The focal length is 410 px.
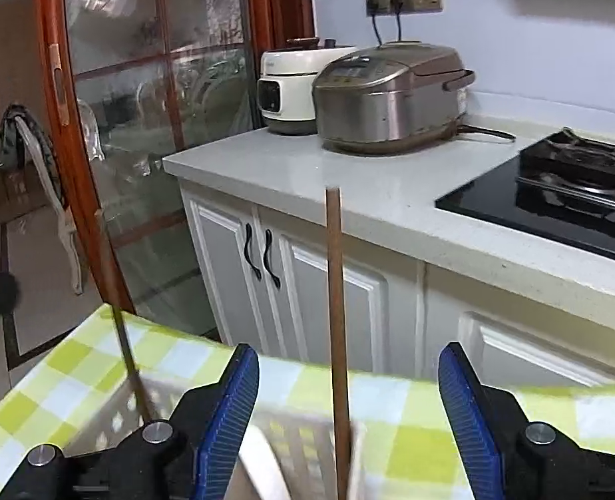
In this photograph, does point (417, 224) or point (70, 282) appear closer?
point (417, 224)

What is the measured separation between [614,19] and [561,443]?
93.3cm

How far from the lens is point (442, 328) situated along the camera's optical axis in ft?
1.762

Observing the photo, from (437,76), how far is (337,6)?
60.0cm

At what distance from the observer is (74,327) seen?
182.2 centimetres

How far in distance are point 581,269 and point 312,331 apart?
1.841ft

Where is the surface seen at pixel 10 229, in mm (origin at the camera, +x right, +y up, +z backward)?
(-3076, 216, -3422)

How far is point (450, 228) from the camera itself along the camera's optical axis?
472 mm

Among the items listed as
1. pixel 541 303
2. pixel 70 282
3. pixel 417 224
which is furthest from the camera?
pixel 70 282

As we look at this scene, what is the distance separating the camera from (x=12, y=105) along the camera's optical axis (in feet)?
5.482

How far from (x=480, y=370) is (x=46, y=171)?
214.9cm

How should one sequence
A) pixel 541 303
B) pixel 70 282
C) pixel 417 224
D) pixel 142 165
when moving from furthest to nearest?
pixel 70 282 > pixel 142 165 > pixel 417 224 > pixel 541 303

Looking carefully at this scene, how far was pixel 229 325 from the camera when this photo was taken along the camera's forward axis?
3.938ft

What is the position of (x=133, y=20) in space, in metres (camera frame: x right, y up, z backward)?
(-0.516, 0.654, -0.976)

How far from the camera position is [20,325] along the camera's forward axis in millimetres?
1868

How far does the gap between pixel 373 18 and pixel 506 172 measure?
0.721 meters

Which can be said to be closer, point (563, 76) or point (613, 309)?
point (613, 309)

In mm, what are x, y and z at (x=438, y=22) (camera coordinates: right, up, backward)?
(325, 591, -911)

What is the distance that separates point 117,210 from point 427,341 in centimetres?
96.0

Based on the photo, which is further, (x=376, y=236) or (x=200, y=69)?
(x=200, y=69)

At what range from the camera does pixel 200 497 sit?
6.6 cm

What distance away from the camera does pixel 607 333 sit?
33.9 centimetres

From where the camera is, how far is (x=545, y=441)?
0.224 ft
